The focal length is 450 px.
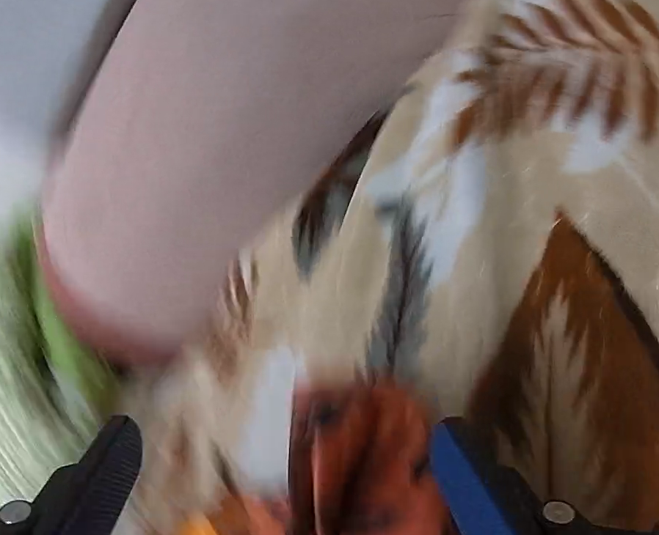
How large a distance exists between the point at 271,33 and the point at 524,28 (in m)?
0.182

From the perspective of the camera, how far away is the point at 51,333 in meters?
0.505

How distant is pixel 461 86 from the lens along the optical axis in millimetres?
235

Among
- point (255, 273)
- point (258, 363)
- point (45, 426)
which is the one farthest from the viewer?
point (45, 426)

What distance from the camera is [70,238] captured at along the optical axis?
1.405ft

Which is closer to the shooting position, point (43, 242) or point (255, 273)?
point (255, 273)

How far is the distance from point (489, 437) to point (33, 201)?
751 millimetres

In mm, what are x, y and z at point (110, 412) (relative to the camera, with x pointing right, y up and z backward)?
(-261, -173, -475)

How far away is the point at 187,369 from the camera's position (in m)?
0.444

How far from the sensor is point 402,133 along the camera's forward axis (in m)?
0.289

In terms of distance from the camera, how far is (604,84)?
0.572 ft

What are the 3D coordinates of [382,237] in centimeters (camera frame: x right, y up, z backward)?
(3.2, 1.8, -27.1)

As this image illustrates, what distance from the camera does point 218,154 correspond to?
1.169 feet

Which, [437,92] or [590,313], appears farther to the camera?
[437,92]

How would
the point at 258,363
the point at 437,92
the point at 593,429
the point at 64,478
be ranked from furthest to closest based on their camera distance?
1. the point at 258,363
2. the point at 437,92
3. the point at 593,429
4. the point at 64,478

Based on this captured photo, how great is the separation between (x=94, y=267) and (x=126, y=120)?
6.29 inches

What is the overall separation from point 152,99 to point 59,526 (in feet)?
1.179

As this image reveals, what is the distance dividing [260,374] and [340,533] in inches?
6.71

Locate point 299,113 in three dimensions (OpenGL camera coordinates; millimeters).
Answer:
(-21, 121, -338)

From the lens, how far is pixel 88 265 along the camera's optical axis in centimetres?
42.5

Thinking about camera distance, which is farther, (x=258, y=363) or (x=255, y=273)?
(x=255, y=273)

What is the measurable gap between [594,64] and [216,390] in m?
0.367

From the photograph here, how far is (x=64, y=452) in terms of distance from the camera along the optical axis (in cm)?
44.1
